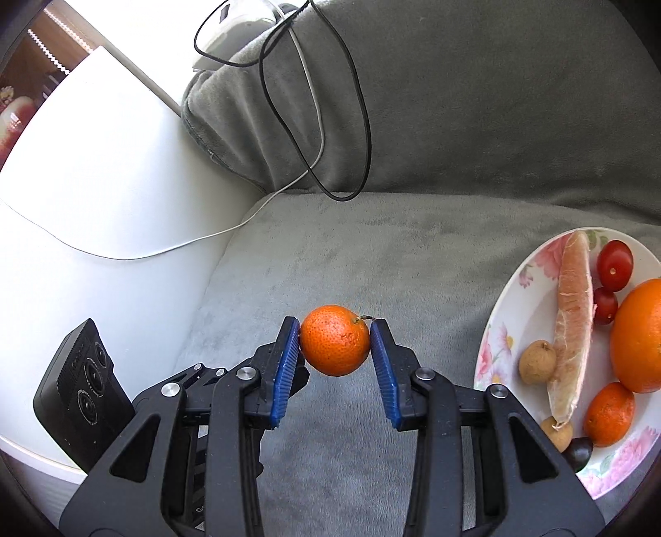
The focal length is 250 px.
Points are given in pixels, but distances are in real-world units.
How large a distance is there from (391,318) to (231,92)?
271 mm

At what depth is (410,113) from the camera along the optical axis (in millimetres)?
167

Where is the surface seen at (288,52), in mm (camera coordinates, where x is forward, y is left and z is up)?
(148, 34, 163)

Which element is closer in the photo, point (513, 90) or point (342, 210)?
point (513, 90)

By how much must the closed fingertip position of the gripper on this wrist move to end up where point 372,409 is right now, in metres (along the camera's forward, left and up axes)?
(0.034, -0.029, -0.073)

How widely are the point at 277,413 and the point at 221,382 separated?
21mm

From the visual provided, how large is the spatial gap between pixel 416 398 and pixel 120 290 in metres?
0.367

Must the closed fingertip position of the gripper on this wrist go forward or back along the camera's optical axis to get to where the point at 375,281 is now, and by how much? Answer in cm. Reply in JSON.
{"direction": "forward", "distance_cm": 8.4}

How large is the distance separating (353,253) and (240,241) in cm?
19.4

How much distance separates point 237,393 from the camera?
68mm

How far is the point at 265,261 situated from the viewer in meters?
0.304

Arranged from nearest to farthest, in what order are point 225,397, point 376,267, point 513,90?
1. point 225,397
2. point 513,90
3. point 376,267

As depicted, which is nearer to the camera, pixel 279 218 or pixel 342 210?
pixel 342 210

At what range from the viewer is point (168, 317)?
1.048 feet

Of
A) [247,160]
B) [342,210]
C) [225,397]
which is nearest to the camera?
[225,397]

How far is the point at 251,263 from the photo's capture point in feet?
1.038

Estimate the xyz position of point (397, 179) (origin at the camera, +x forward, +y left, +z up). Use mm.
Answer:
(247, -67, 84)

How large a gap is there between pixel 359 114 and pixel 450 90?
8.3 cm

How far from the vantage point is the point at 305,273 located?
25.9cm

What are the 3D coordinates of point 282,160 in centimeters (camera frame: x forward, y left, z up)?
(30.0, 6.3, 12.7)

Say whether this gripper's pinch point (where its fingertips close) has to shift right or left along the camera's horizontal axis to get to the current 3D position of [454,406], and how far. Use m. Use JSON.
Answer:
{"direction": "right", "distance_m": 0.035}

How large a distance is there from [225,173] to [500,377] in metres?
0.416

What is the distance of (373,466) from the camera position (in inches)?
5.43

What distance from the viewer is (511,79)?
9.8cm

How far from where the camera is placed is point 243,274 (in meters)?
0.317

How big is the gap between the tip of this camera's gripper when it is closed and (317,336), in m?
0.016

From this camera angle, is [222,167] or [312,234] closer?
[312,234]
